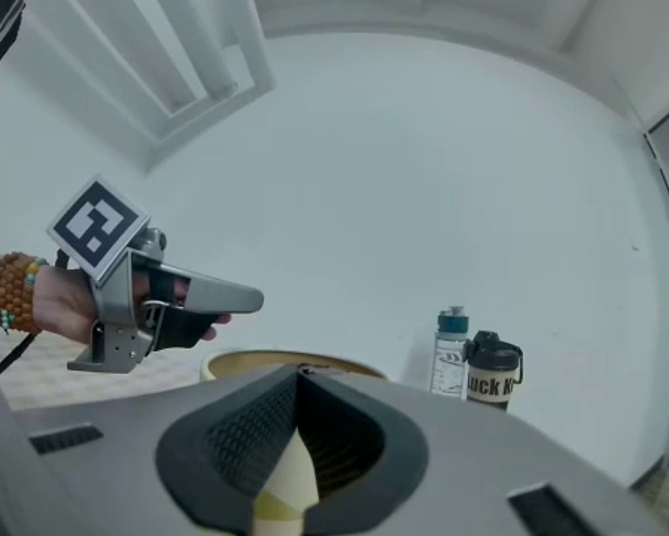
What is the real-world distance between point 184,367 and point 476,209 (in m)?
1.024

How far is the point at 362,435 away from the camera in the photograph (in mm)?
67

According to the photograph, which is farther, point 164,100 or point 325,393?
point 164,100

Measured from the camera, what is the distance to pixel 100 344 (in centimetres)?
12.1

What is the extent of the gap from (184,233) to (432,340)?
33.61 inches

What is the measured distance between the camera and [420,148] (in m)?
0.711

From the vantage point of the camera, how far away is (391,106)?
2.457ft

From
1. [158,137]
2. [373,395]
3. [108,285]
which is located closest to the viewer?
[373,395]

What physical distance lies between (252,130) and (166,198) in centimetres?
43.6

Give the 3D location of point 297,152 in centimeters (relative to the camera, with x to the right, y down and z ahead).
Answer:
(-12.0, -40.1, 71.1)

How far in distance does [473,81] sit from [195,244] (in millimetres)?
1388

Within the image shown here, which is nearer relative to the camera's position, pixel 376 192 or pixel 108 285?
pixel 108 285

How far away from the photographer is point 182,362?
0.573m

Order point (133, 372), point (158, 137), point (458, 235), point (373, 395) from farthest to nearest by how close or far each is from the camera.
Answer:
point (158, 137) > point (458, 235) > point (133, 372) > point (373, 395)

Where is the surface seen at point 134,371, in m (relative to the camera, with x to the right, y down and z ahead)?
(-0.500, 0.283, 0.417)

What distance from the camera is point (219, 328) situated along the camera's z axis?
1.985ft

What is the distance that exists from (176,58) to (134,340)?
118.4cm

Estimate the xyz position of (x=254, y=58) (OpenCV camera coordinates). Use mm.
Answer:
(-283, -821, 630)

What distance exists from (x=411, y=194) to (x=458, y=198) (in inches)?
6.16

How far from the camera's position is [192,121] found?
0.759m

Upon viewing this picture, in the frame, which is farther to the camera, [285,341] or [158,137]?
[158,137]

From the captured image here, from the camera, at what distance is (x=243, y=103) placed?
768mm

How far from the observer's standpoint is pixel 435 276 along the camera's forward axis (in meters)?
0.632
